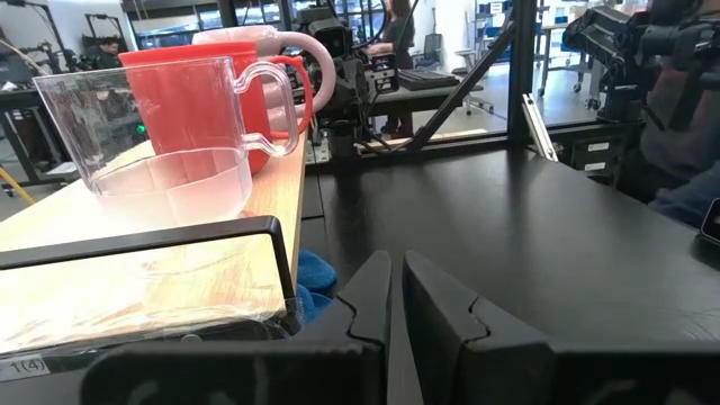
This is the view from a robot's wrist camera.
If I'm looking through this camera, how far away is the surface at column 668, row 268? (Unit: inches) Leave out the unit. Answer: 13.8
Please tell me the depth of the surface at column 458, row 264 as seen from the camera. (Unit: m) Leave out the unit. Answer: 0.393
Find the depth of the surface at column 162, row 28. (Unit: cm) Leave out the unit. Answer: 429.9
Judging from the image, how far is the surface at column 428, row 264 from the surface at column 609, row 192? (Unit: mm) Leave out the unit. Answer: 533
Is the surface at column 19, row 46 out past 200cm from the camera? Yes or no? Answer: Yes
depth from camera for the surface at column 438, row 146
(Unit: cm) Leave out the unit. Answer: 76.2
